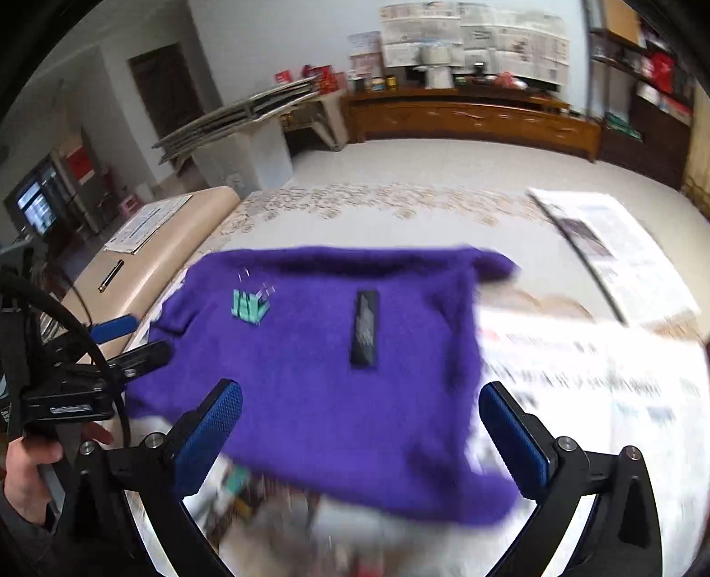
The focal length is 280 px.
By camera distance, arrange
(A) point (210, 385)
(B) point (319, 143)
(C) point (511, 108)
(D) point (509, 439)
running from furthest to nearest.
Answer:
1. (B) point (319, 143)
2. (C) point (511, 108)
3. (A) point (210, 385)
4. (D) point (509, 439)

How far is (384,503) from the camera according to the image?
0.121 meters

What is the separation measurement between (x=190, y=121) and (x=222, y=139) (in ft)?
9.301

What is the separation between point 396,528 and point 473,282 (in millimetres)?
196

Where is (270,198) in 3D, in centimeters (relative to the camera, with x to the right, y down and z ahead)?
(-16.2, -17.3, 49.8)

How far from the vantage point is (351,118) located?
5.688 ft

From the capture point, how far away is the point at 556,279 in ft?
0.783

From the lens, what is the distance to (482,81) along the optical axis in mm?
1242

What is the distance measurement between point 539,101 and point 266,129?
5.473 feet

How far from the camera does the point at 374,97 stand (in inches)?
61.99

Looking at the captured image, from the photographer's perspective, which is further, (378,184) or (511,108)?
(511,108)

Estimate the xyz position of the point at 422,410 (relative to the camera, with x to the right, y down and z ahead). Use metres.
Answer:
(0.048, 0.087, 0.182)

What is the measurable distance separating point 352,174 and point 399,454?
1.532 meters

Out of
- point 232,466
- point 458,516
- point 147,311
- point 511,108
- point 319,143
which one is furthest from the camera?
point 319,143

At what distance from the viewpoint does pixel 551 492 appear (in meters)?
0.041

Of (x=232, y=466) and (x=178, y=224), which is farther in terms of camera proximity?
(x=178, y=224)

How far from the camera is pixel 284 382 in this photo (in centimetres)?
22.3

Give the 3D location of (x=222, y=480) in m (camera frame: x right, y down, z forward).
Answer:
(-0.112, 0.157, 0.171)

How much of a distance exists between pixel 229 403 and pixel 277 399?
131 millimetres

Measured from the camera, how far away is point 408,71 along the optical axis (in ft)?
4.773

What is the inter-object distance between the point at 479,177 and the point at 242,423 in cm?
143.0

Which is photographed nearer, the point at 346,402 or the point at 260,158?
the point at 346,402

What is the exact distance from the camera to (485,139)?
152.8 cm
